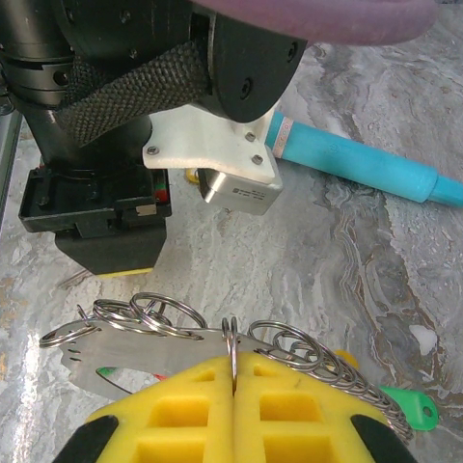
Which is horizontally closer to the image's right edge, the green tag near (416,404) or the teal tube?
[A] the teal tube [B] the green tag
[B]
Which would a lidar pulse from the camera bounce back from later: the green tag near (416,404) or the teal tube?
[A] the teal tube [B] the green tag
[A]
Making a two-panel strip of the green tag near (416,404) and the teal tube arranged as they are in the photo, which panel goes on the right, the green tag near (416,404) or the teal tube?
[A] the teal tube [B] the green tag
[B]
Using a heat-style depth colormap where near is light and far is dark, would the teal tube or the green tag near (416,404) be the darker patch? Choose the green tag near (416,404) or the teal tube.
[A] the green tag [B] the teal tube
[B]
